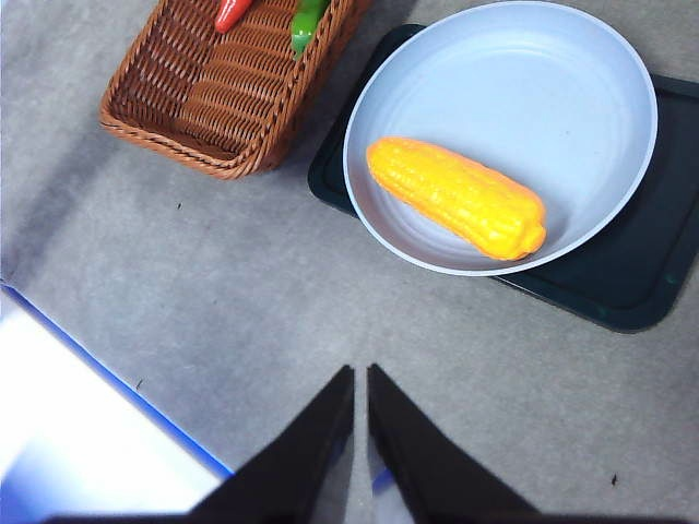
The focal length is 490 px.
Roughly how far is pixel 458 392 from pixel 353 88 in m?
0.258

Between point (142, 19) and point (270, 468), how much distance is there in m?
0.618

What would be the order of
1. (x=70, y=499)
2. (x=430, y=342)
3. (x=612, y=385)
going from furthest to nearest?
(x=70, y=499)
(x=430, y=342)
(x=612, y=385)

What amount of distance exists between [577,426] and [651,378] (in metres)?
0.048

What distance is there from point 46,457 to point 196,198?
0.255 m

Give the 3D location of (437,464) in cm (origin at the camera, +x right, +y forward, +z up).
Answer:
(1.2, 7.5, -3.1)

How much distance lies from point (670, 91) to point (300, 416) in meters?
0.331

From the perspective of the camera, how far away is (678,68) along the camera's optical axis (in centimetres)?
32.0

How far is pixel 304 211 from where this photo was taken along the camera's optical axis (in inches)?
15.63

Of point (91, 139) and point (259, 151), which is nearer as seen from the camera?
point (259, 151)

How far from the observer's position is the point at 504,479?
0.286 metres

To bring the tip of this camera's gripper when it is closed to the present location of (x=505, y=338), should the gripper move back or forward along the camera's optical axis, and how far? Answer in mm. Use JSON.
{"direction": "forward", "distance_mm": 186}

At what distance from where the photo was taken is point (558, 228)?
1.000ft

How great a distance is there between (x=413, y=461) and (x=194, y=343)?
0.352 meters

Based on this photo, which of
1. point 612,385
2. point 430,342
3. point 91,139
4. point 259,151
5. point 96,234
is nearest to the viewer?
point 612,385

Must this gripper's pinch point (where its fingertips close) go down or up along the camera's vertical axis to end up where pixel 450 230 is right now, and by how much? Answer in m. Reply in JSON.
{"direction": "up", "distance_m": 0.049}

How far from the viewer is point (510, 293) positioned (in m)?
0.317

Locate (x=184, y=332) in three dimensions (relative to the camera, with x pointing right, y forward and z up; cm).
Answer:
(-14.3, 40.5, -5.9)

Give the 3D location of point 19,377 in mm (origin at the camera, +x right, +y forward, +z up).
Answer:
(-317, 461, -109)

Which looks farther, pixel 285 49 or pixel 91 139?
pixel 91 139

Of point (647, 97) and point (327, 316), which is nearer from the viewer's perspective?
point (647, 97)

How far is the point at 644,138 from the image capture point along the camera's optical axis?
0.943ft

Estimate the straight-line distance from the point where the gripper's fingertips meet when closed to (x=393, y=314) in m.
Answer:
0.221

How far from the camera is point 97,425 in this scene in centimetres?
41.0

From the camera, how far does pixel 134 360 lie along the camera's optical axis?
0.416 m

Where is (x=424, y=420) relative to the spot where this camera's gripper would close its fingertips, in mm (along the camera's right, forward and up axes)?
(11, -33, 0)

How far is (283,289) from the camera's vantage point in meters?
0.381
